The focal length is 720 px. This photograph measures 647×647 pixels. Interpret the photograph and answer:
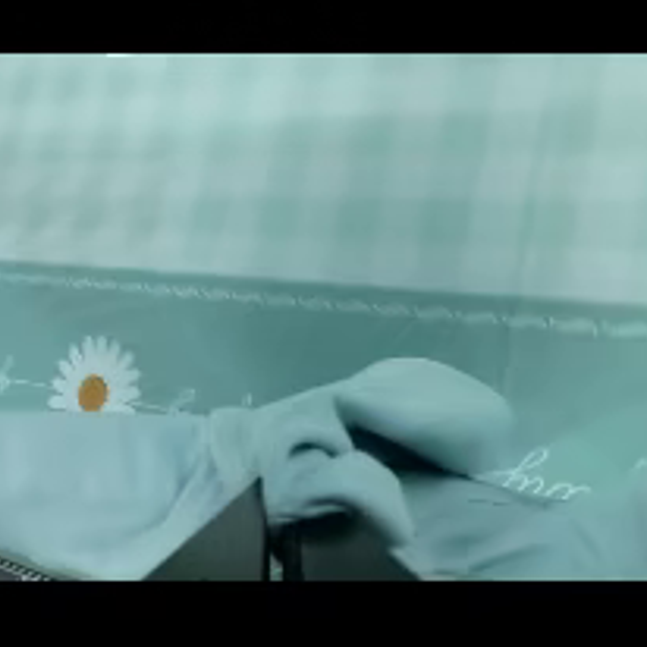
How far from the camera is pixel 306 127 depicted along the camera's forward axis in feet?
2.141

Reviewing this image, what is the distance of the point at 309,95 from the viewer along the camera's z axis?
658 mm

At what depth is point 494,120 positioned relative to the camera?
0.580m

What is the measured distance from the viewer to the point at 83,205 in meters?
0.754

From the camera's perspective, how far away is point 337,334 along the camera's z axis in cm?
60.1

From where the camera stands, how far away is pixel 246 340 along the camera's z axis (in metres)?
0.638

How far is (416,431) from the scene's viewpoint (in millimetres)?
506

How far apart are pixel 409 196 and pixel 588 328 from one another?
0.576 feet

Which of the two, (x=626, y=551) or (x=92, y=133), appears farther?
(x=92, y=133)

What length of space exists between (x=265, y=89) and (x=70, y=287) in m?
0.283

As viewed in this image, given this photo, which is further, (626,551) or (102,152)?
(102,152)

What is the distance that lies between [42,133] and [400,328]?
48.9cm

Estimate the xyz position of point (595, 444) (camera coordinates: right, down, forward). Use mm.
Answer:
(184, 83, 503)

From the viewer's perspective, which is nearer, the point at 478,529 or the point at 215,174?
the point at 478,529

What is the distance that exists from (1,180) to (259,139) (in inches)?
13.52

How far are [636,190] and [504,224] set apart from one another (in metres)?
0.089

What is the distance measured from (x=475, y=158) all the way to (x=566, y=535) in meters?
0.289

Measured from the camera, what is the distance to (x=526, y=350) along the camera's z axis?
532 mm

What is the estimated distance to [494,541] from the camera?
0.478m

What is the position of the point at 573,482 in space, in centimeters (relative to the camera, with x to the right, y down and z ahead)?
(17.1, 10.9, 50.5)

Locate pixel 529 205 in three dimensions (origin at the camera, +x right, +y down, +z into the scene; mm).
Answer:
(152, -87, 553)
